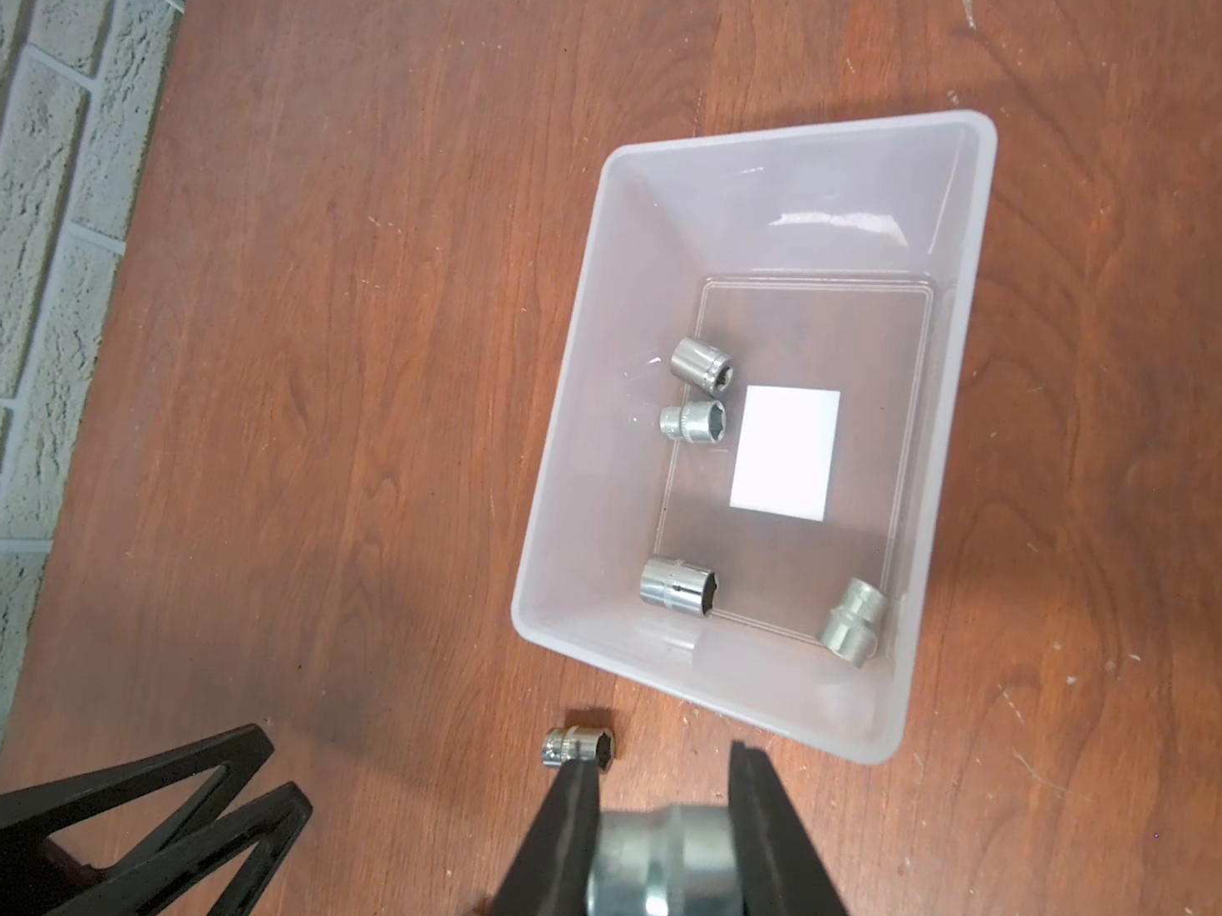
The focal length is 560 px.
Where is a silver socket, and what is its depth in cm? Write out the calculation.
Position in the image: (662, 879)
Edges: (588, 879), (738, 879)
Size in the image = 738 - 588 = 150 px
True size ≈ 1.9 cm
Depth = focal length * true size / size in the image = 560 * 1.9 / 150 = 7.1 cm
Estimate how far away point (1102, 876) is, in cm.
16.0
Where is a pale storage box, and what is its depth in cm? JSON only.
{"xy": [569, 411], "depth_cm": 17.8}
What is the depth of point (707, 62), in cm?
26.0
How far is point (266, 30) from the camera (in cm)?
45.0
